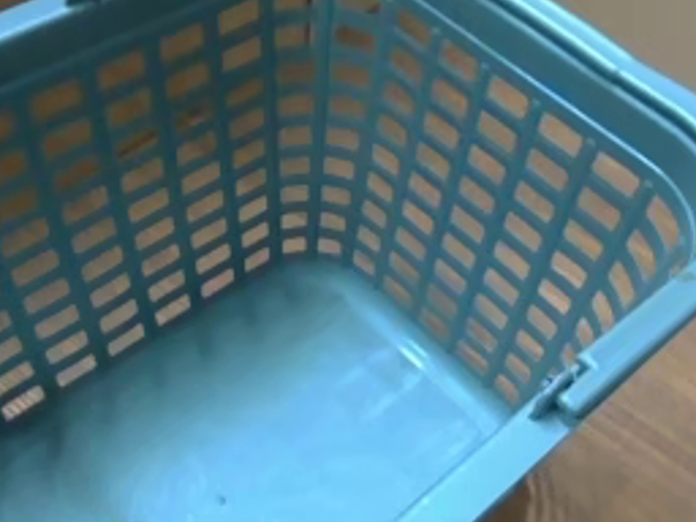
Input: between the surface at (33, 460) and the surface at (294, 235) which is further from camera
Output: surface at (294, 235)
Input: Tell me how far into the scene the surface at (58, 471) sits, measured from the camera. [millimetres]
Output: 527
Input: Under 1000 mm from the camera, the surface at (338, 178)? (yes/no)
Output: Yes.
Input: Give the 3D distance separating the surface at (218, 9) and the surface at (294, 235). [millimetres]
Output: 185
Input: Hey, which is nearer the camera, the surface at (324, 254) or the surface at (218, 9)?
Output: surface at (218, 9)
Input: How far back from the lens is the surface at (596, 422) (millimetres)?
Output: 605
Input: How far off is the surface at (596, 422) from the surface at (58, 471) (millimetres)?
Output: 358
